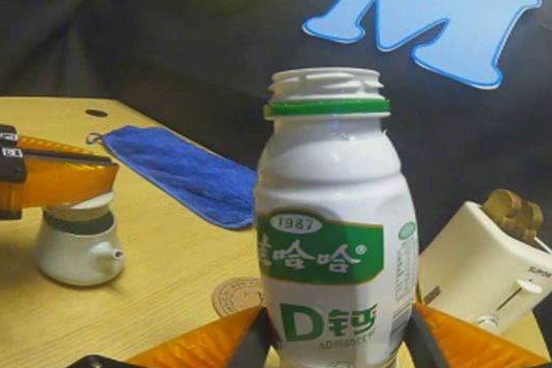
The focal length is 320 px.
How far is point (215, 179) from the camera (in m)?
0.457
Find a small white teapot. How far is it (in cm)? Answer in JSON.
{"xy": [76, 251], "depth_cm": 18.1}
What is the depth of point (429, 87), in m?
0.452
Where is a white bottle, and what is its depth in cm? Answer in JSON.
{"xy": [331, 224], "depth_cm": 9.5}
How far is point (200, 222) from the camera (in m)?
0.380
